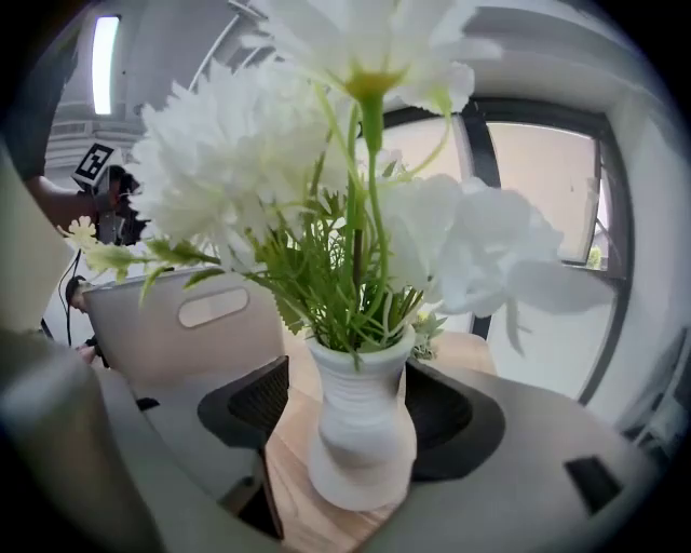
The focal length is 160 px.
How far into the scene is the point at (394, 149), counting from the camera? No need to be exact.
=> 73 cm
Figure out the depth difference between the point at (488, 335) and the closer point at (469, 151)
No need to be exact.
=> 9 cm
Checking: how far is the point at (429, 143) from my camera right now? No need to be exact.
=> 63 cm
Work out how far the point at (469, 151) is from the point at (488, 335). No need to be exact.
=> 86 cm
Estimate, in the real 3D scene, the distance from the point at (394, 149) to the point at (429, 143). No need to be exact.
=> 18 cm
